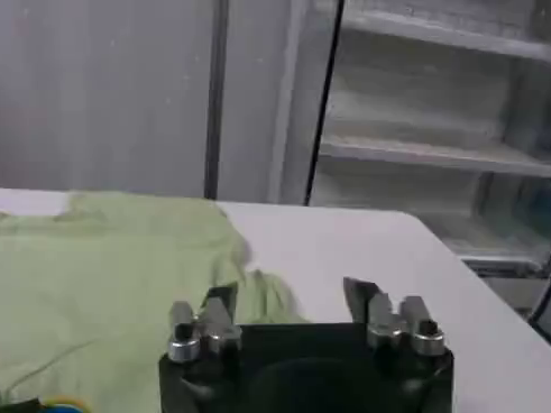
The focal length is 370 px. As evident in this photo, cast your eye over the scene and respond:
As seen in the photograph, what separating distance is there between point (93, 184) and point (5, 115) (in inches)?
17.00

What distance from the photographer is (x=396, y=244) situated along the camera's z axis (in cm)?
47.0

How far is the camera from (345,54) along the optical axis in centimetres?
136.0

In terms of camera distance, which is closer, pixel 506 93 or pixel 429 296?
pixel 429 296

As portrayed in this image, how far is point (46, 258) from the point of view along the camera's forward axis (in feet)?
1.156

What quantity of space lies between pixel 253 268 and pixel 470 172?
5.042ft

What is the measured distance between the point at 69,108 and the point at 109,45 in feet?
1.039

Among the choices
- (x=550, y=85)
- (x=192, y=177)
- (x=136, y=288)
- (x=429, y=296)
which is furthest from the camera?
(x=192, y=177)

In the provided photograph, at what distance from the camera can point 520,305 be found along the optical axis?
1312mm

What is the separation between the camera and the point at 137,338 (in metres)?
0.278

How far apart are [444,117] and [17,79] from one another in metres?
1.746

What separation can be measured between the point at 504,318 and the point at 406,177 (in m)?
1.296

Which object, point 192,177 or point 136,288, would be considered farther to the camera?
point 192,177

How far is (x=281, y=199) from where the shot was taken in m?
1.490

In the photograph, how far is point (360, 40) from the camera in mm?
1341

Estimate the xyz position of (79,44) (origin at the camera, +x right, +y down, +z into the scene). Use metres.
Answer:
(-0.781, -0.644, 1.499)

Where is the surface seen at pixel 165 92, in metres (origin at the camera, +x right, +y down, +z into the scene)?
(-0.470, -0.487, 1.611)

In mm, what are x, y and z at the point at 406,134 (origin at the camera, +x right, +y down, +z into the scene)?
(506, -278, 1419)

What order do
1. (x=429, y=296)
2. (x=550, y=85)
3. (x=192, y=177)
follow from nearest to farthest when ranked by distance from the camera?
(x=429, y=296) < (x=550, y=85) < (x=192, y=177)

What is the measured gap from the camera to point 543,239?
133.1cm

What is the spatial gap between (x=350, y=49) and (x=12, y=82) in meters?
1.345

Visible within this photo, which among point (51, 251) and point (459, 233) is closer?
point (51, 251)

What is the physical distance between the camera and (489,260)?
132.6cm
